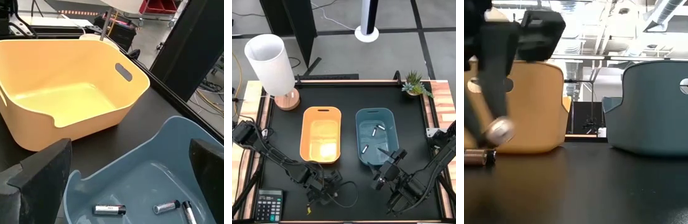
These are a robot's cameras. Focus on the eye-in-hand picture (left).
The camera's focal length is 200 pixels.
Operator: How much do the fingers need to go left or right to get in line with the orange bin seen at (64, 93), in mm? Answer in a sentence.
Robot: Taken left-right from the claw, the orange bin seen at (64, 93) is located 123 millimetres left.
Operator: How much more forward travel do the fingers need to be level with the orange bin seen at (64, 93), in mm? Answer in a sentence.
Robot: Looking down the gripper's axis, the fingertips are behind the orange bin seen at (64, 93) by 389 millimetres.
